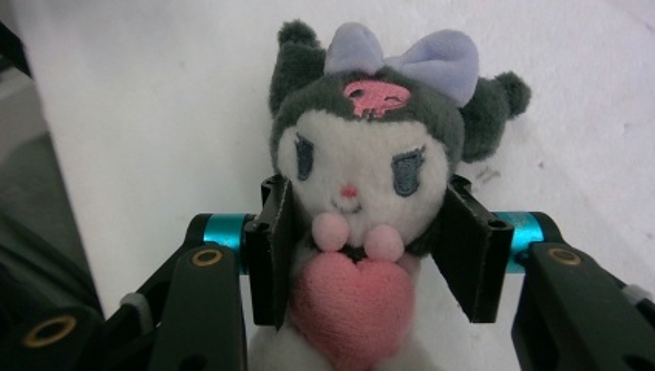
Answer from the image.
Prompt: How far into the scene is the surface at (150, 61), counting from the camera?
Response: I'd say 18.2 centimeters.

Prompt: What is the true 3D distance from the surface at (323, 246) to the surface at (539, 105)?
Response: Looks like 11.6 centimeters.

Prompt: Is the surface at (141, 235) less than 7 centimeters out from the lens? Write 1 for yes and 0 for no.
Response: 0

